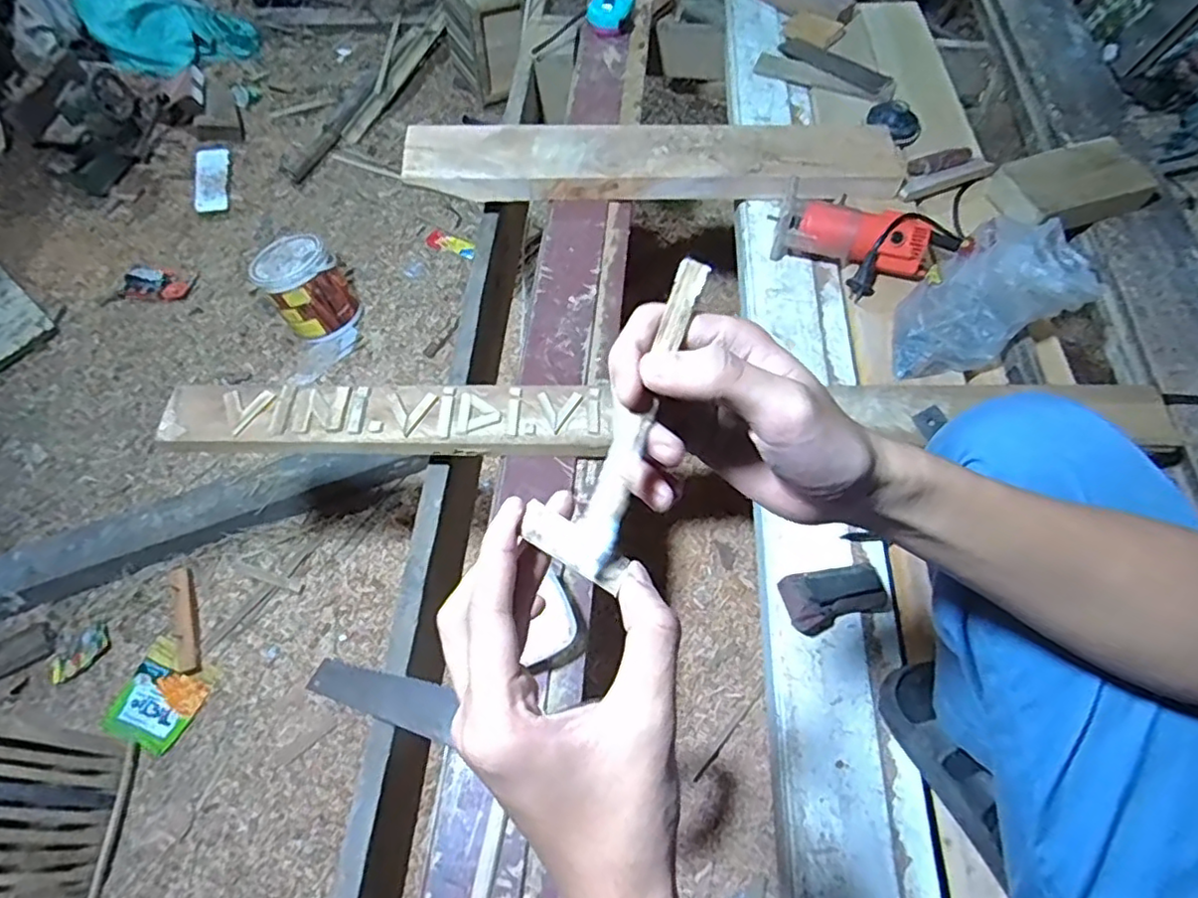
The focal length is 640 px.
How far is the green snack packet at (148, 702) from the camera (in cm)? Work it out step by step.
Opposite edges: (173, 640), (109, 734)
Real size: about 21.5 cm
Size in the image = sqrt((173 - 109)^2 + (734 - 640)^2) = 114 px
Depth = focal length * real size / size in the image = 640 * 21.5 / 114 = 120.7 cm
